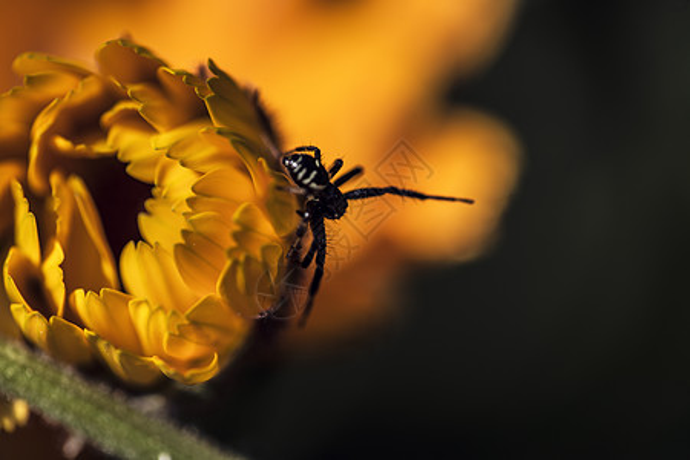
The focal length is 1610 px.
The black spider lies at roughly 4.7 inches from the camera.
The estimated distance from the black spider at 327,206 to the surface at 60,339 is 1.0 inches.
Seen from the camera, the curled petal at 82,236 lies at a depth of 4.3 inches.
From the lens, the surface at 118,321 is about 4.1 inches away.
The depth at the surface at 115,55 is 4.2 inches.
Looking through the camera, the surface at 416,166 is about 5.4 inches away.
